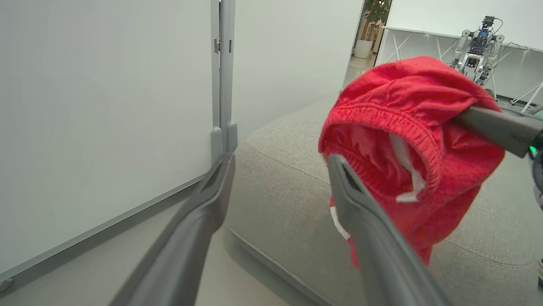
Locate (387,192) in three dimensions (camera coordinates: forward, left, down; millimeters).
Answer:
(188, -94, 32)

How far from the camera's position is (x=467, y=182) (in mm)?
159

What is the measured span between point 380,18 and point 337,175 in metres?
5.023

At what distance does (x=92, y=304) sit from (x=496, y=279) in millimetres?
712

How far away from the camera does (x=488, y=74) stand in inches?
82.26

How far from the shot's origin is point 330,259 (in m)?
0.397

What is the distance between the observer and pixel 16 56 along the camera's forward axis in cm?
34.9

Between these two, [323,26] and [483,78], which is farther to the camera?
[483,78]

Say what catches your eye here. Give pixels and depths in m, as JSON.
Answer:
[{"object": "seat", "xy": [278, 194], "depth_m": 0.432}]

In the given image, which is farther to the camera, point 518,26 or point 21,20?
point 518,26

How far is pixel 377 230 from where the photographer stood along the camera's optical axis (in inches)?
2.80

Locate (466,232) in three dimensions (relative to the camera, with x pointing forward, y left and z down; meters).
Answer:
(0.310, -0.268, 0.109)

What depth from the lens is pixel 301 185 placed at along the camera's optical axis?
41.3 cm

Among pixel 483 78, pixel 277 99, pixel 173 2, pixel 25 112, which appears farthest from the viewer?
pixel 483 78

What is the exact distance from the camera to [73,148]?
1.519ft

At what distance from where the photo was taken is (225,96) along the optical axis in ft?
2.430

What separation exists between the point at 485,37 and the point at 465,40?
22.5 cm

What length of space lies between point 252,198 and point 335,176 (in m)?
0.384
